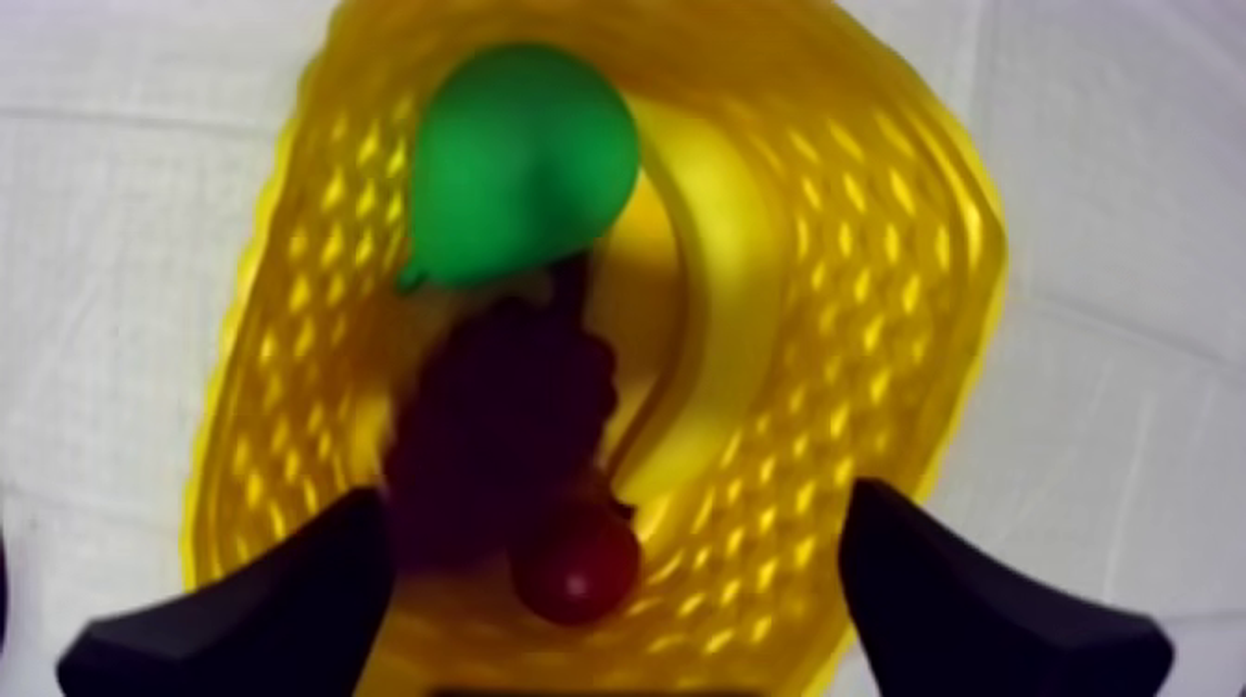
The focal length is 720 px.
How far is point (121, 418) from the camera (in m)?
0.225
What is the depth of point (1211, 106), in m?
0.281
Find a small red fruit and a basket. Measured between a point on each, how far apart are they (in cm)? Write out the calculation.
Small red fruit: pixel (581, 568), depth ≈ 21.9 cm
Basket: pixel (892, 278), depth ≈ 19.6 cm
Difference across the image ≈ 12.6 cm
Depth difference = 21.9 - 19.6 = 2.3 cm
Straight-line distance = √(difference across the image² + depth difference²) = √(12.6² + 2.3²) = 12.8 cm
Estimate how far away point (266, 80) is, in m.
0.215
